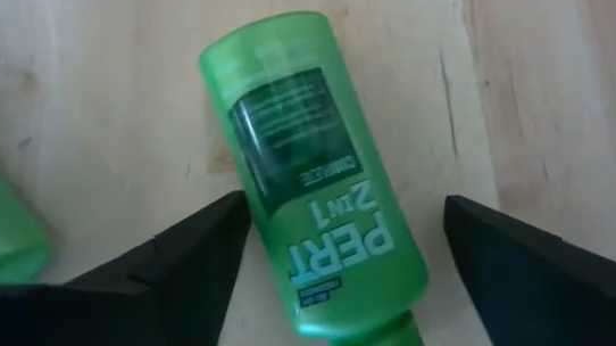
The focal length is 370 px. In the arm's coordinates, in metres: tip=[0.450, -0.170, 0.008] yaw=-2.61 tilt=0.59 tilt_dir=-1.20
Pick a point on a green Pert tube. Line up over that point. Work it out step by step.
Green Pert tube: at (350, 273)
Spot straight below the gripper: (346, 208)
Gap right in the image ≈ -0.004 m
Gap up in the image ≈ -0.016 m
Image right, in the arm's axes = (cos(yaw), sin(yaw)) = (cos(-2.61), sin(-2.61)) = (-0.862, -0.507)
Image up, in the arm's axes = (-sin(yaw), cos(yaw)) = (0.507, -0.862)
Move = gap right × image right + gap up × image up = -0.004 × (-0.862, -0.507) + (-0.016) × (0.507, -0.862) = (-0.005, 0.016) m
Goal = tip + move = (0.450, -0.170) + (-0.005, 0.016) = (0.445, -0.154) m
Length of the move = √((-0.005)² + 0.016²) = 0.017 m
Lined up before the move (within 0.02 m)? 0.017 < 0.02, so yes
